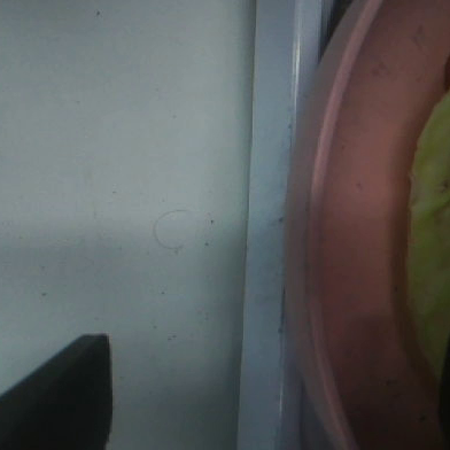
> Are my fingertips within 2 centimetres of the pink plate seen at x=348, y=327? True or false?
false
